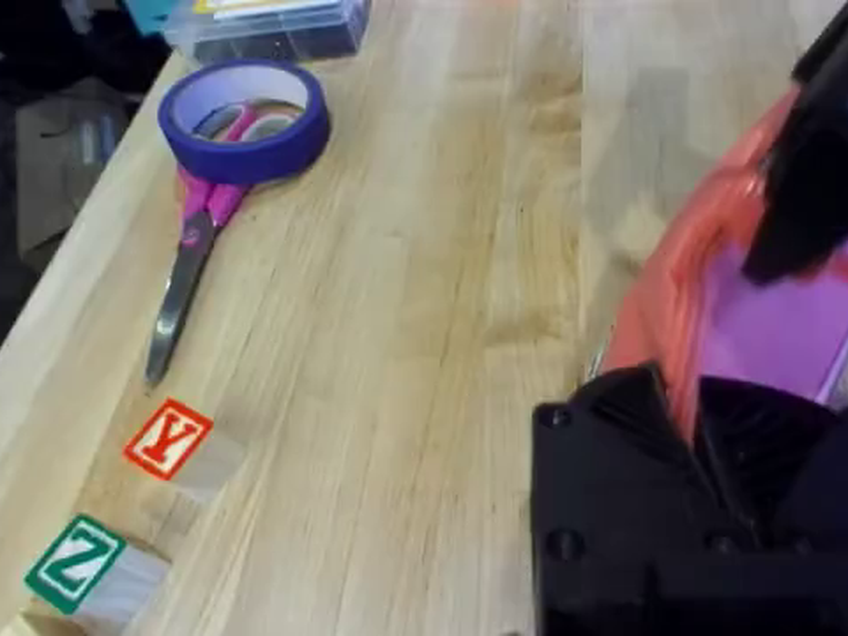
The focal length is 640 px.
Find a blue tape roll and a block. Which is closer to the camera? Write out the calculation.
Blue tape roll: at (244, 80), depth ≈ 42.1 cm
Block: at (184, 453), depth ≈ 26.8 cm
Compare the depths: 26.8 < 42.1
Closer to the camera: block
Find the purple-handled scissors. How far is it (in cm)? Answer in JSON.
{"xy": [212, 200], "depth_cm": 38.2}
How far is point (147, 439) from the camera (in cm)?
27.3
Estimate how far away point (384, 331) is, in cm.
32.6
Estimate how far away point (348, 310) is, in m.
0.337
